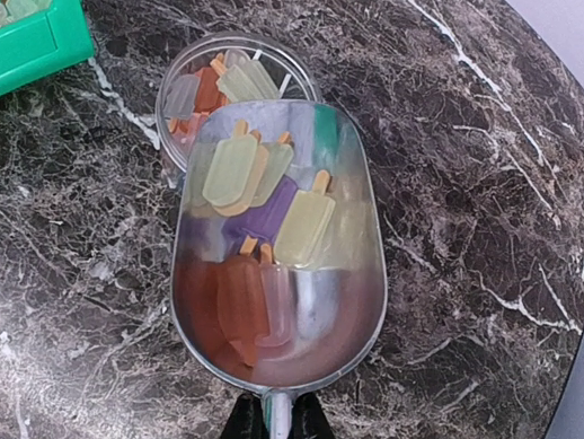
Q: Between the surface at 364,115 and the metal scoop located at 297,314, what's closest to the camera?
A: the metal scoop located at 297,314
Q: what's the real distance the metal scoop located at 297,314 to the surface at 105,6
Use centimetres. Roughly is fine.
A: around 25 cm
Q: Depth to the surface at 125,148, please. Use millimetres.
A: around 216 mm
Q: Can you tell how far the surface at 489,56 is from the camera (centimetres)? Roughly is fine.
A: around 33 cm
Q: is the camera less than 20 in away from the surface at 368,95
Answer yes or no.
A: yes
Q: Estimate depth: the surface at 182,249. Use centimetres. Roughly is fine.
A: around 10 cm
